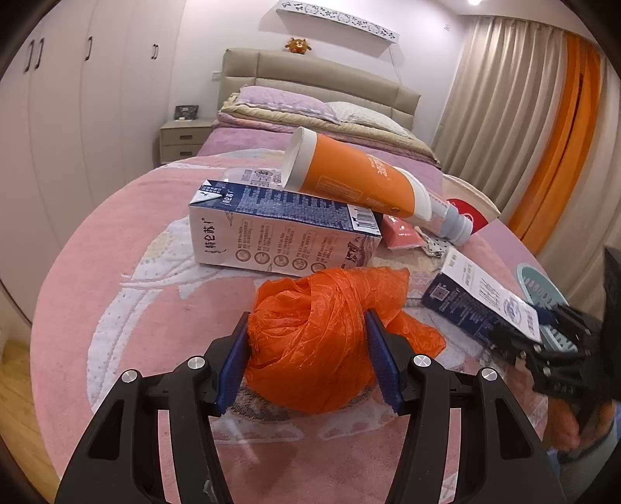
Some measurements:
Between the spot at pixel [169, 229] and the spot at pixel [406, 152], the one that lies farther from the camera is the spot at pixel [406, 152].
Measured point to point, the spot at pixel [179, 201] and the spot at pixel [406, 152] are 1.783m apart.
A string stretched from the spot at pixel [387, 102] to the spot at pixel [169, 229] would measure 2.369m.
As far as I can tell, the spot at pixel [477, 111] is 1.579m from the camera.
The z-distance from the camera to the spot at pixel [387, 102] is 1.853m.
In this image, the depth of the spot at pixel [179, 201] is roughly 0.222m.
